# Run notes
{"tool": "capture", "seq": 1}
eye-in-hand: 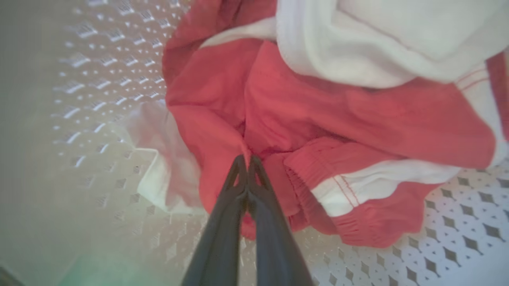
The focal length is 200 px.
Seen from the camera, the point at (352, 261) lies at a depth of 15.4cm.
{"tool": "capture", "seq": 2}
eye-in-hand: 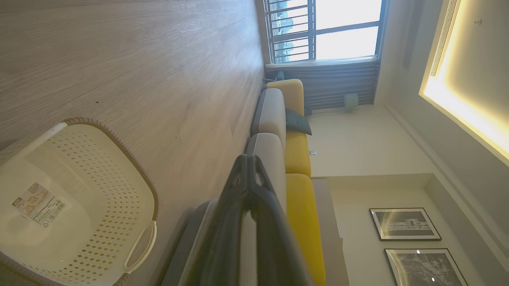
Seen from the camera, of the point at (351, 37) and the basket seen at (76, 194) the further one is the point at (351, 37).
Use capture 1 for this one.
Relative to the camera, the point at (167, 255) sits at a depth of 13.9cm.
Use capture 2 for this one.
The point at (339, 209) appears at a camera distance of 273.0cm.
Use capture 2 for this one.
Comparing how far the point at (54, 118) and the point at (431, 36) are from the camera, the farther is the point at (431, 36).
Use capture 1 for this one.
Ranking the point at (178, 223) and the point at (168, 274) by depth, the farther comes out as the point at (178, 223).
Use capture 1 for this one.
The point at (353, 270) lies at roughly 14.9cm from the camera.
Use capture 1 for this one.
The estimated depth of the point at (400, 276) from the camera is 12.3cm.
